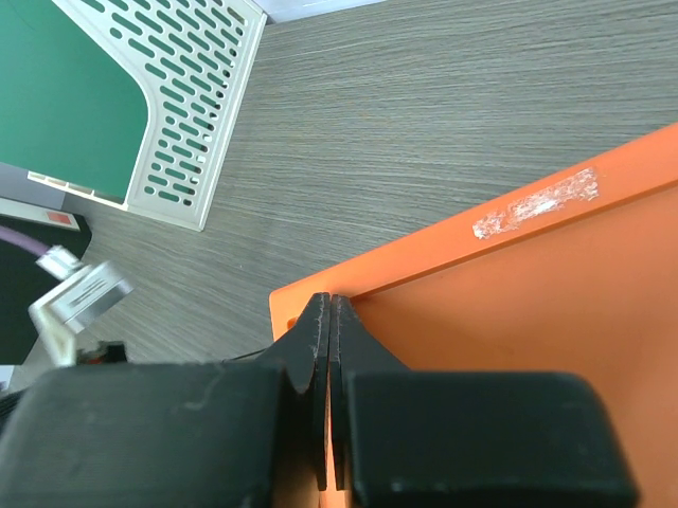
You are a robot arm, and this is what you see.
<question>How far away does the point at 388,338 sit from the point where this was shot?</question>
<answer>~15 cm</answer>
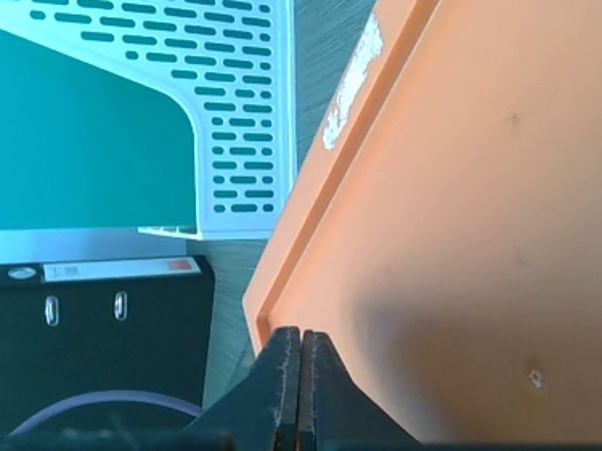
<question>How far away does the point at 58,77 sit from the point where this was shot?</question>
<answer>~53 cm</answer>
